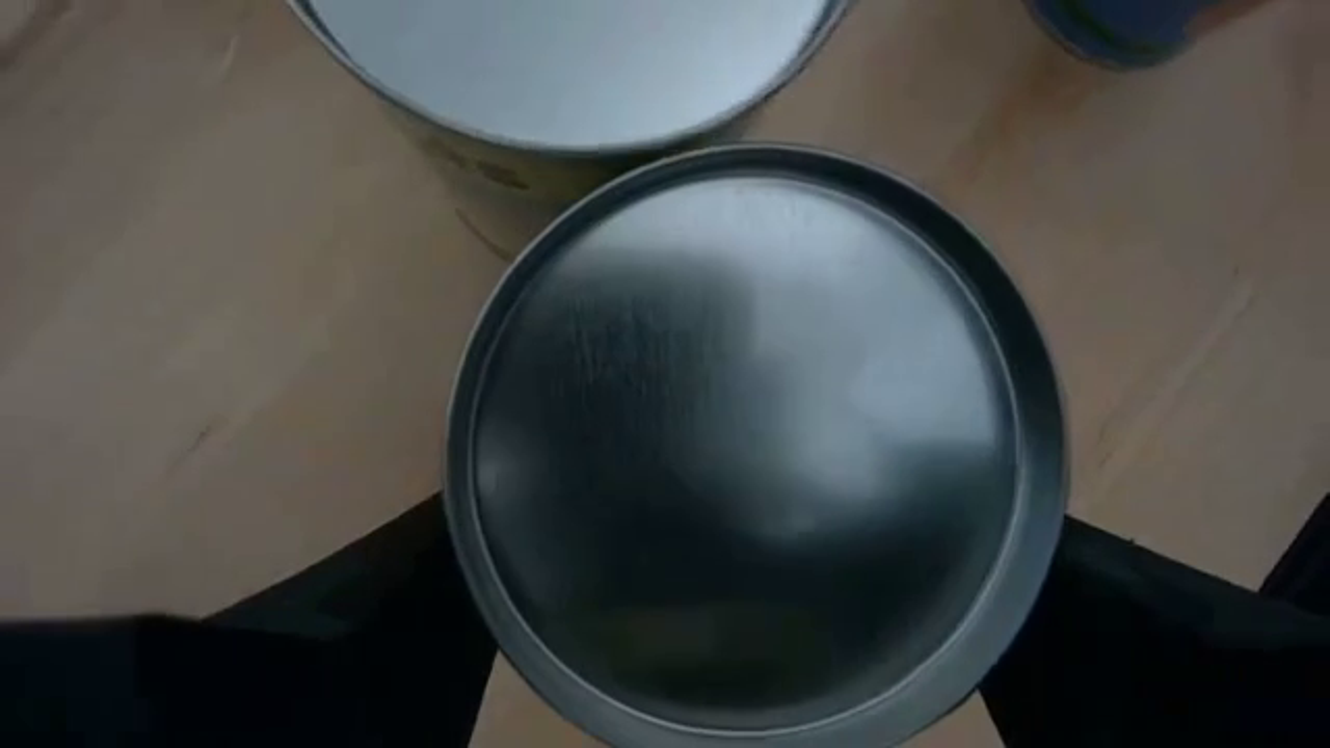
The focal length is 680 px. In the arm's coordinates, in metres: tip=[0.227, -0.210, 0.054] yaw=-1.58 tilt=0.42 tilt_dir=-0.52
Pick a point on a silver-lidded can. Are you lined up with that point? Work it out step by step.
Silver-lidded can: pixel (759, 445)
Going straight down, the gripper lands at: (731, 497)
Gap right in the image ≈ -0.008 m, after correcting for the viewing angle (in raw pixels, the point is right of the landing spot)
Gap up in the image ≈ 0.012 m
Image right, in the arm's axes = (cos(yaw), sin(yaw)) = (cos(-1.58), sin(-1.58)) = (-0.009, -1.000)
Image up, in the arm's axes = (-sin(yaw), cos(yaw)) = (1.000, -0.009)
Move = gap right · image right + gap up · image up = -0.008 · (-0.009, -1.000) + 0.012 · (1.000, -0.009) = (0.012, 0.008) m
Target = tip + move = (0.227, -0.210) + (0.012, 0.008) = (0.239, -0.202) m
Length of the move = √(0.012² + 0.008²) = 0.014 m
Lined up (within 0.02 m)? 0.014 < 0.02, so yes
